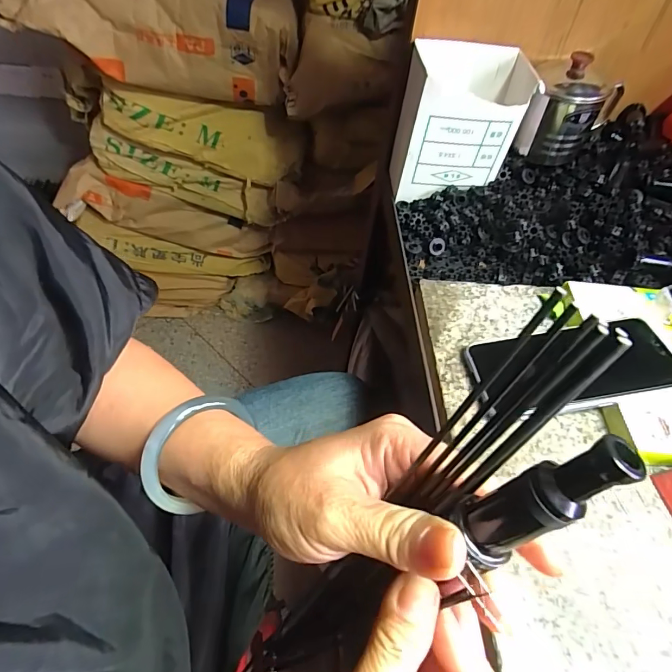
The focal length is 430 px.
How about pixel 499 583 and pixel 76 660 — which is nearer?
pixel 76 660

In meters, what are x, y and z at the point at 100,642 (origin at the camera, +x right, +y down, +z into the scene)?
(-0.115, 0.149, 0.208)

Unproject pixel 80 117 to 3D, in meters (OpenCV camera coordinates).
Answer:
(-0.715, -0.612, 1.201)

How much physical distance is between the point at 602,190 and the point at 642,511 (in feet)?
1.14

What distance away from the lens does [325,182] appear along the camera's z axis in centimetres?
108.1

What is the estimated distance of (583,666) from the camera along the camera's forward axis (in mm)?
239

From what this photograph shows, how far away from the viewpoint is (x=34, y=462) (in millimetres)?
186

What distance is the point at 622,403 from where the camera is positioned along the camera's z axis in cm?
32.4

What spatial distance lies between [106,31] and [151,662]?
39.63 inches

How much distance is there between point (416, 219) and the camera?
0.50 meters

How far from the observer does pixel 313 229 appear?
117.6 cm

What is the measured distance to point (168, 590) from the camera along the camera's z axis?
260 mm

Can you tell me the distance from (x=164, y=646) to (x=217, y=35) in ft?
3.11

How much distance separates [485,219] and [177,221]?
3.162 ft

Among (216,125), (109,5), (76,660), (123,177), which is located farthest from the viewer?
(123,177)

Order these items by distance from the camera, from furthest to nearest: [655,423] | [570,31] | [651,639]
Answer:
[570,31]
[655,423]
[651,639]

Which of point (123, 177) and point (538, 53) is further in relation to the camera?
point (123, 177)

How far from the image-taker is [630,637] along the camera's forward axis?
0.25 metres

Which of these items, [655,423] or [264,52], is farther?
[264,52]

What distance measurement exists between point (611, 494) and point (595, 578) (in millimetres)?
62

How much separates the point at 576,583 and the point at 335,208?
3.197 feet

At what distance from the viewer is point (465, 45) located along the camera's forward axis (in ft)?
1.52

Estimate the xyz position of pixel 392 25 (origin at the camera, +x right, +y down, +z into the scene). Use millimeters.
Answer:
(109, -595, 821)
